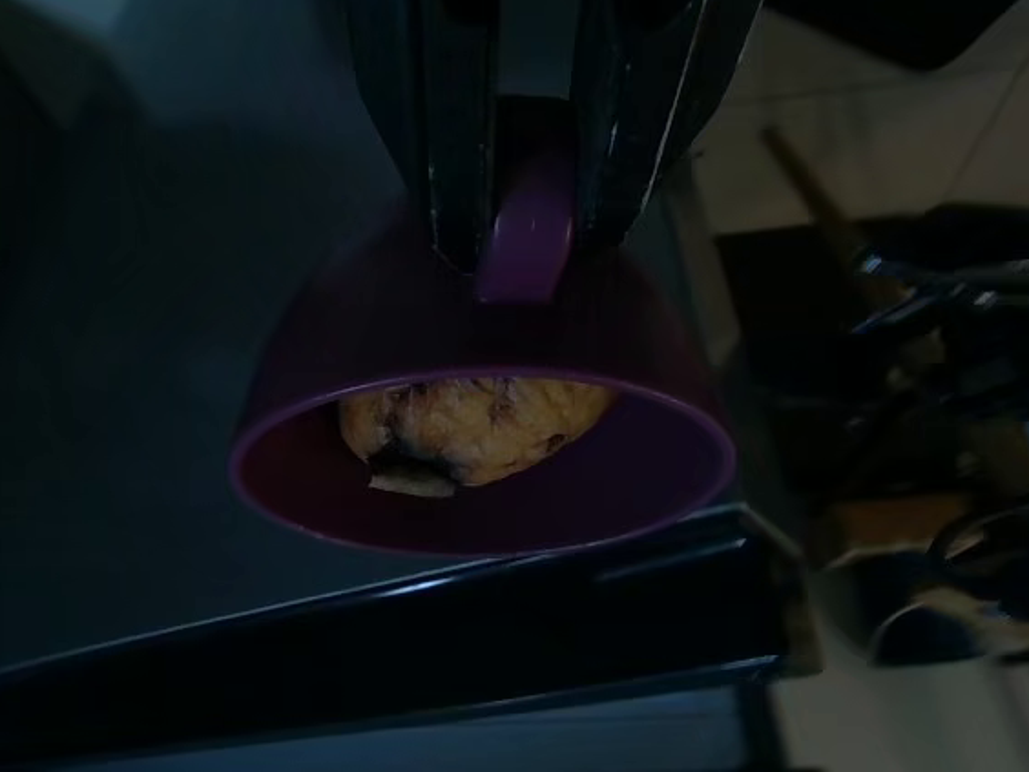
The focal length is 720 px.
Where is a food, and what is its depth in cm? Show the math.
Position in the image: (431, 438)
Edge pixels: (352, 449), (598, 419)
Span in pixels = sqrt((598 - 352)**2 + (449 - 419)**2) = 248 px
Physical span ~ 5.5 cm
Depth = focal length * physical span / span in pixels = 720 * 5.5 / 248 = 16.0 cm
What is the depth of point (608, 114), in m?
0.072
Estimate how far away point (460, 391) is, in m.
0.146
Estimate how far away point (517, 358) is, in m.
0.086
